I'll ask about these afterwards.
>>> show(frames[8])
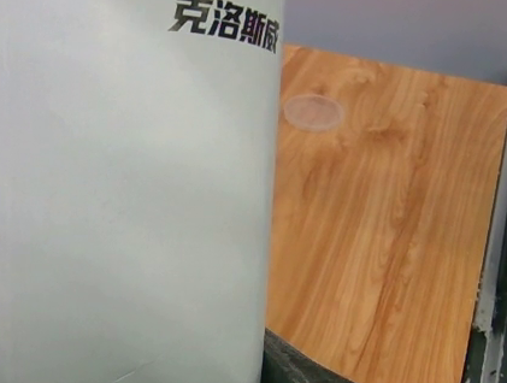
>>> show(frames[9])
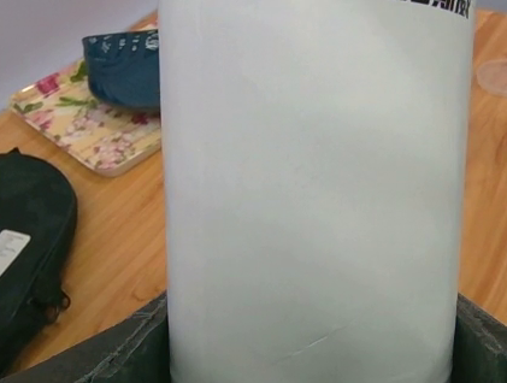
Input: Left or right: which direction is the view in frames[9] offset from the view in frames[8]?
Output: left
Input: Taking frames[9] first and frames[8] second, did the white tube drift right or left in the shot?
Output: left
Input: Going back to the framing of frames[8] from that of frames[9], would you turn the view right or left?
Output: right
